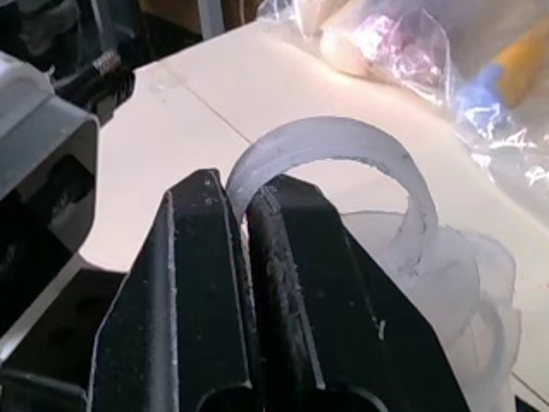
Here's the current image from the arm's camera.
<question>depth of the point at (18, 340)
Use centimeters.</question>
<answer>The camera is 14.6 cm from the point at (18, 340).</answer>
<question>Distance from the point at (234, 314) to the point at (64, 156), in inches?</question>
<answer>Looks like 3.1 in.</answer>
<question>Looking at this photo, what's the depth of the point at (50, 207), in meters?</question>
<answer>Around 0.134 m.</answer>
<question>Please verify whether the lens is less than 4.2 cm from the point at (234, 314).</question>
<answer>No</answer>
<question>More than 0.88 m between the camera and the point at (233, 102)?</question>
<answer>No</answer>
